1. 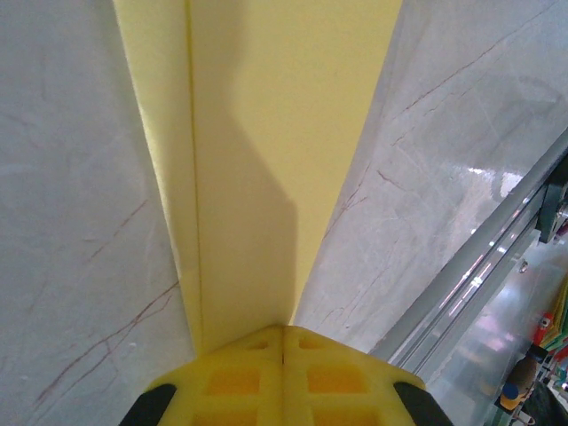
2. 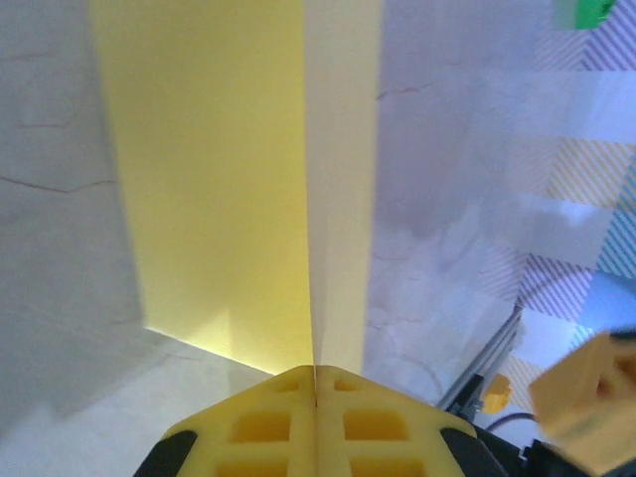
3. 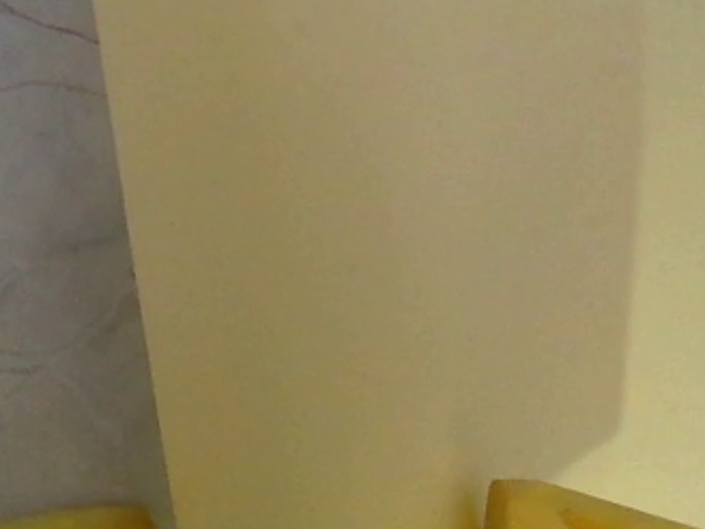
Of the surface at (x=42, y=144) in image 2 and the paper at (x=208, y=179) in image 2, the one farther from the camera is the paper at (x=208, y=179) in image 2.
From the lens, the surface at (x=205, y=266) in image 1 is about 65 millimetres away.
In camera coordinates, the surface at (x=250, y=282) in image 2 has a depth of 120 millimetres.
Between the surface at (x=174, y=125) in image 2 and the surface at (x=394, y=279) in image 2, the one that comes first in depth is the surface at (x=174, y=125) in image 2.
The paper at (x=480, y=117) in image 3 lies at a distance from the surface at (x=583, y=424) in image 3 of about 43 millimetres.
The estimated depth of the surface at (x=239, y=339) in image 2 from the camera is 123 millimetres.
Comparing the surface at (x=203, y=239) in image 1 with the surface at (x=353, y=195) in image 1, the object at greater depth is the surface at (x=353, y=195) in image 1.
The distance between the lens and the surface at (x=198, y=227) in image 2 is 100 millimetres.
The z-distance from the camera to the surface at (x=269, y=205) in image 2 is 117 millimetres.
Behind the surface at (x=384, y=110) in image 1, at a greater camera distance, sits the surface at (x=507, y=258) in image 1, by 154 millimetres.
